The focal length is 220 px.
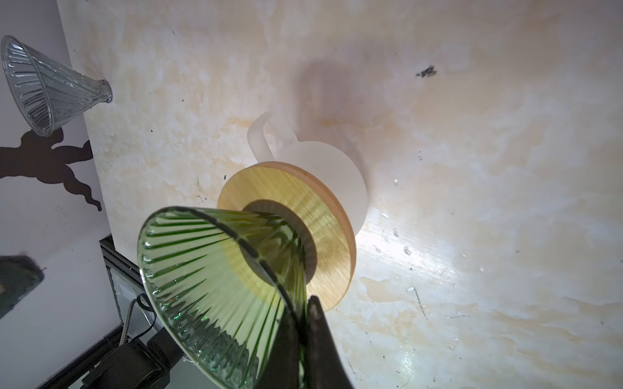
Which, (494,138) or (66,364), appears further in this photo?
(66,364)

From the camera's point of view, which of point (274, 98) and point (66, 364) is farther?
point (66, 364)

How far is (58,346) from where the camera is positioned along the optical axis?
523mm

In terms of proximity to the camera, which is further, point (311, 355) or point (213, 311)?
point (213, 311)

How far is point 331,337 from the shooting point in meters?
0.071

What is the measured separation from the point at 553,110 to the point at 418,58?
87 mm

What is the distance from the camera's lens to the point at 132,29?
10.99 inches

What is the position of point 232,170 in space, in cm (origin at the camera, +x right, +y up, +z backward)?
(-8.7, 1.6, -27.2)

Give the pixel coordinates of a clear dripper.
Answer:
[50, 88]

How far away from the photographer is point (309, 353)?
66mm

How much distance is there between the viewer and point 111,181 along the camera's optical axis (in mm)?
421

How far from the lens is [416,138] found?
174 millimetres

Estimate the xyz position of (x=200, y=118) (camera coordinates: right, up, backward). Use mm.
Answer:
(-127, 77, -272)

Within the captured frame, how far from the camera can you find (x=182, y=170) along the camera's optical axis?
31.6cm

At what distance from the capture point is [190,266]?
12.4 centimetres

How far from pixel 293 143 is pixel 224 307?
146mm

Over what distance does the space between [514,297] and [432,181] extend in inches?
4.28

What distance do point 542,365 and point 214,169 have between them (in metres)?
0.365
